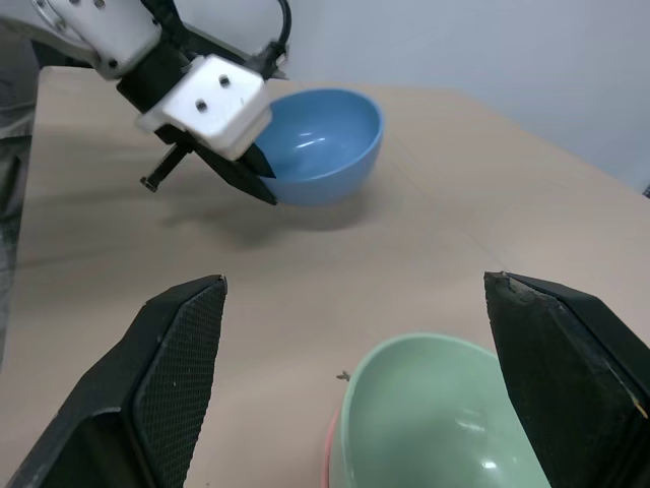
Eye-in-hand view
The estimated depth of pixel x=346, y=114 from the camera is 38 centimetres.
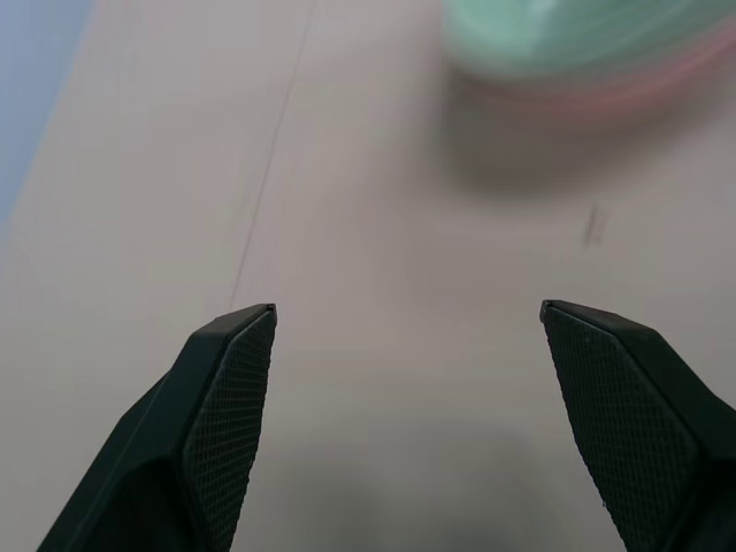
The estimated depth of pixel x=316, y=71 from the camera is 32 centimetres.
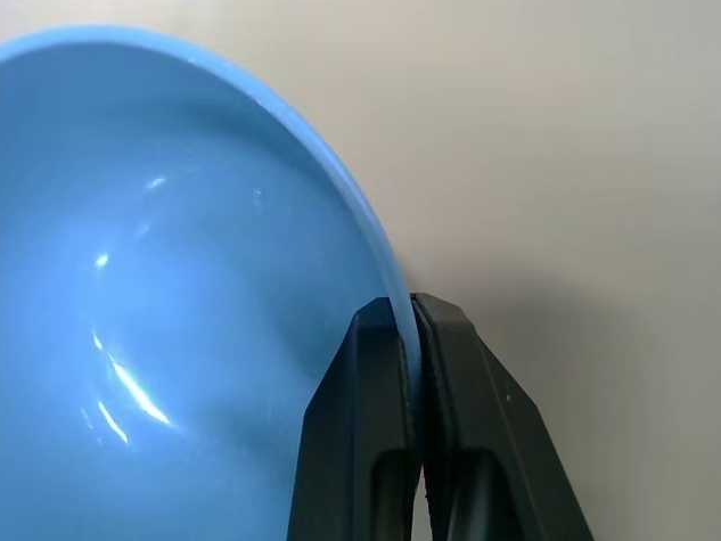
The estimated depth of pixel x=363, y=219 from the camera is 8 centimetres.
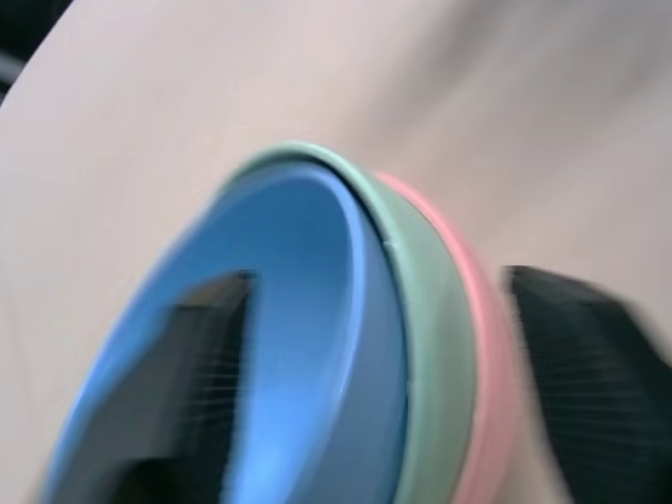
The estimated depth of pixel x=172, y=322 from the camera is 8 centimetres.
